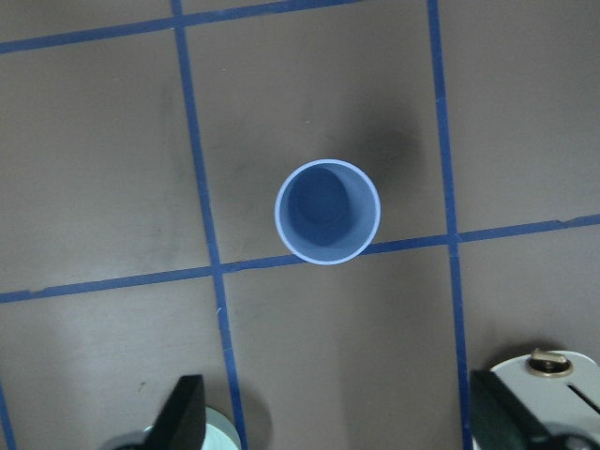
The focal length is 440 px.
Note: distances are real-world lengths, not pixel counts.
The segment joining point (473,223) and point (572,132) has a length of 12.8 cm.
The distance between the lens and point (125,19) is 40.7 cm.
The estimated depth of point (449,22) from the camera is 40.8 cm.
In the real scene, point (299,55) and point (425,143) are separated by 14.7 cm, point to point.
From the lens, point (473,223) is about 43.4 cm away.
